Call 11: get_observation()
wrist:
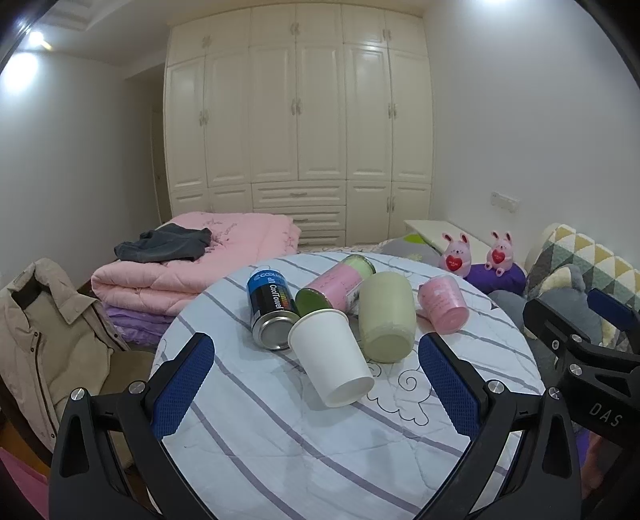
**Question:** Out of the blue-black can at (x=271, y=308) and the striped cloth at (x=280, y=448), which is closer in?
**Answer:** the striped cloth

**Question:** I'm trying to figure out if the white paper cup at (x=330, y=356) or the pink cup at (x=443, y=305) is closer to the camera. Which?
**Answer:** the white paper cup

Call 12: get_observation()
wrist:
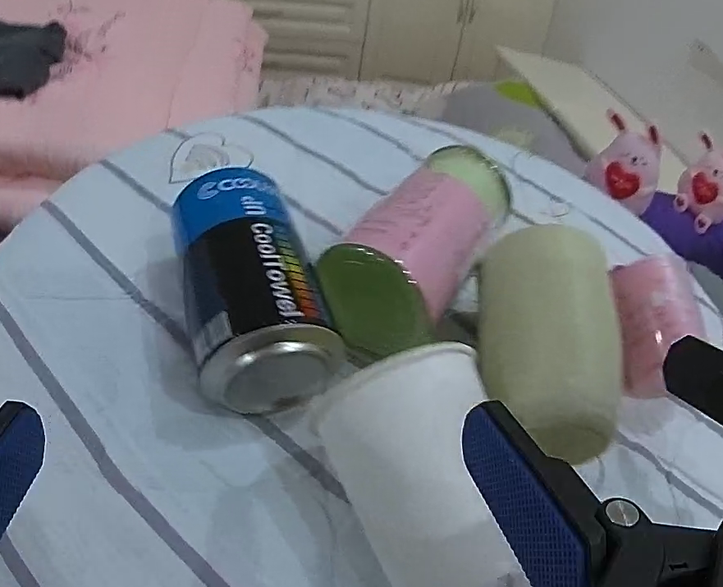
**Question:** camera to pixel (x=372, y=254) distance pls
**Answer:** 224 mm

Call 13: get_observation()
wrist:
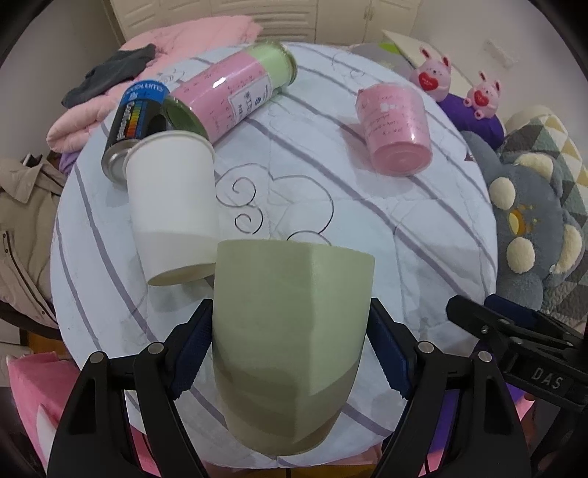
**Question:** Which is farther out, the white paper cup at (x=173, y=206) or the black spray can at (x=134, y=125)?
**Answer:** the black spray can

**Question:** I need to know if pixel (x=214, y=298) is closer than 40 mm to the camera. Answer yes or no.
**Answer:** no

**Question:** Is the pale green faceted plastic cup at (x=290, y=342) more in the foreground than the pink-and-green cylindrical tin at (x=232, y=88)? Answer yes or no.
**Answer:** yes

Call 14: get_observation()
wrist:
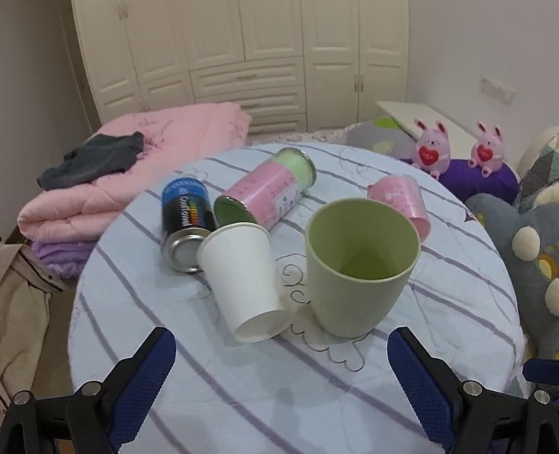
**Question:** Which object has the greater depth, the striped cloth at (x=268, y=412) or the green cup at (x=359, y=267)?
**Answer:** the green cup

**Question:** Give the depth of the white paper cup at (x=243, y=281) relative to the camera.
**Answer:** 212 mm

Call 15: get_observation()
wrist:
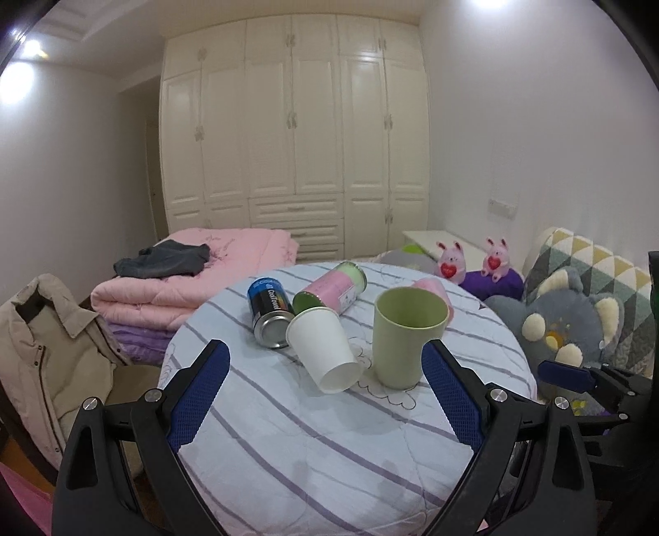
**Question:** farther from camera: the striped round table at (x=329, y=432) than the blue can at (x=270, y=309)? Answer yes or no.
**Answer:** no

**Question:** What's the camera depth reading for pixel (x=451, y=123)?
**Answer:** 1503 mm

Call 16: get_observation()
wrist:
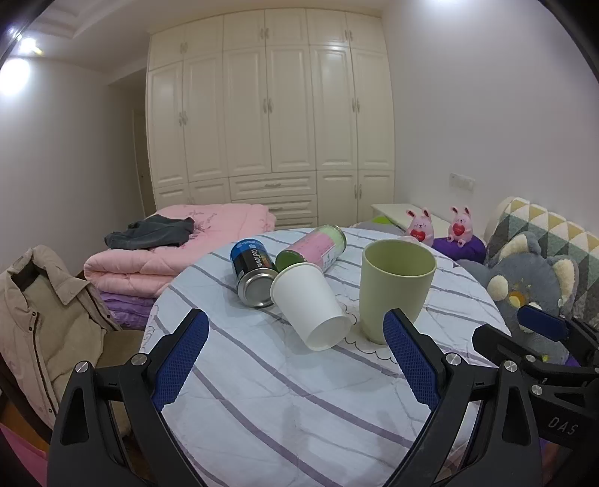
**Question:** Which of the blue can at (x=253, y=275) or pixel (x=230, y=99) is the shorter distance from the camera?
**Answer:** the blue can at (x=253, y=275)

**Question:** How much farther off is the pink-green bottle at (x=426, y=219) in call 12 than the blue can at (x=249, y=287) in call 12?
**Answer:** 48 mm

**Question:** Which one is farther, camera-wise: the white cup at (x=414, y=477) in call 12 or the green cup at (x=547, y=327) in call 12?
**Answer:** the green cup

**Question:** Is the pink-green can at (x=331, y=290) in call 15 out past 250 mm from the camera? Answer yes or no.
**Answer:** yes

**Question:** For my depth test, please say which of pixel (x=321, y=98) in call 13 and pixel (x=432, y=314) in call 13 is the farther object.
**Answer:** pixel (x=321, y=98) in call 13

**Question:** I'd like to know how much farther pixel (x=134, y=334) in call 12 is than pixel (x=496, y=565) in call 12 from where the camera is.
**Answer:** 90 mm

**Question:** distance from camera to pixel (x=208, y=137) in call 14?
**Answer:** 1106 mm

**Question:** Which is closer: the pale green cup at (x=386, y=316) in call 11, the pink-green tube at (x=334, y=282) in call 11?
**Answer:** the pale green cup

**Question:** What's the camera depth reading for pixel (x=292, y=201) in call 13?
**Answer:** 174 mm

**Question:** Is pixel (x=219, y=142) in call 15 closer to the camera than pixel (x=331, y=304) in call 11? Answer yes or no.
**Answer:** no

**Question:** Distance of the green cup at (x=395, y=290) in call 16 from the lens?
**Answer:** 189 mm

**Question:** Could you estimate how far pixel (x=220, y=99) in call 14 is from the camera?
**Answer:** 1830 mm

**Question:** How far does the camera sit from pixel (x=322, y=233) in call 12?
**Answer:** 320 mm

